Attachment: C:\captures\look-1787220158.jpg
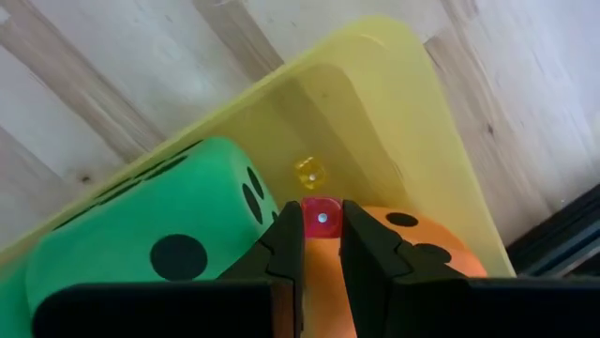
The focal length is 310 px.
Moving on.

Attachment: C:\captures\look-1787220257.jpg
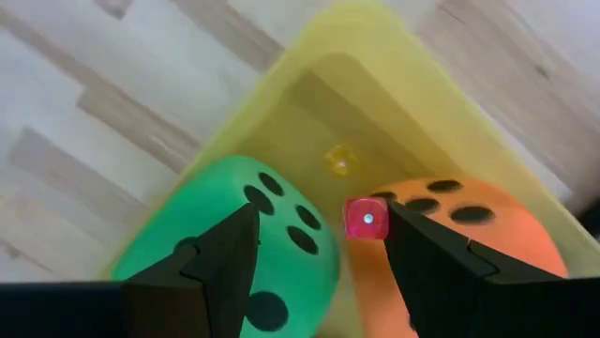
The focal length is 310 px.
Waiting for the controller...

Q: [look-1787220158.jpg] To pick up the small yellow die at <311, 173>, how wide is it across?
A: 1.6 cm
